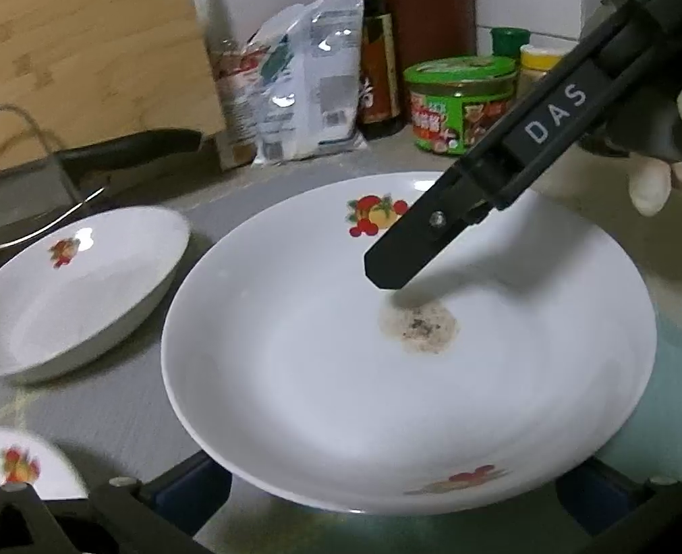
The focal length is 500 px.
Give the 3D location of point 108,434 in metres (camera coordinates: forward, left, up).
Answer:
(0.216, 0.115, -0.073)

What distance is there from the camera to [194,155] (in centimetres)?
52.3

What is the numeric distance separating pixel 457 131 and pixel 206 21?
308 mm

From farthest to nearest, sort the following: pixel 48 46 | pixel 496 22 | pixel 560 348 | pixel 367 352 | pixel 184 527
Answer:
1. pixel 496 22
2. pixel 48 46
3. pixel 367 352
4. pixel 560 348
5. pixel 184 527

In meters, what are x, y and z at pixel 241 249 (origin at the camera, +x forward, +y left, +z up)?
(0.209, 0.042, 0.012)

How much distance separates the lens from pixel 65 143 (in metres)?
0.376

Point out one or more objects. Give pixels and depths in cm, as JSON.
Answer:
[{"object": "plastic bag", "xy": [300, 79], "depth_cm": 44.2}, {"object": "white plate", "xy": [334, 390], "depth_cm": 17.2}, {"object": "green tub", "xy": [462, 103], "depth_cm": 40.3}, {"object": "brown stain", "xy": [419, 327], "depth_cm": 19.0}]

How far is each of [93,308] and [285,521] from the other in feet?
0.690

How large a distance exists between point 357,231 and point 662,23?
15.7cm

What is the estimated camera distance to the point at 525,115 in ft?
0.422

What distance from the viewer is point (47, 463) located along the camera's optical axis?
0.171m

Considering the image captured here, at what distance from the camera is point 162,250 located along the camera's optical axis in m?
0.327

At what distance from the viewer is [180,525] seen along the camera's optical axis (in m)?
0.102

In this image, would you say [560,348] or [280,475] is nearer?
[280,475]

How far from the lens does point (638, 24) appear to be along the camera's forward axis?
120mm

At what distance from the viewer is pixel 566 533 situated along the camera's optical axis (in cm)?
14.5

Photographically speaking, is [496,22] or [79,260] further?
[496,22]

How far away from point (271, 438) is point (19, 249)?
14.89 inches
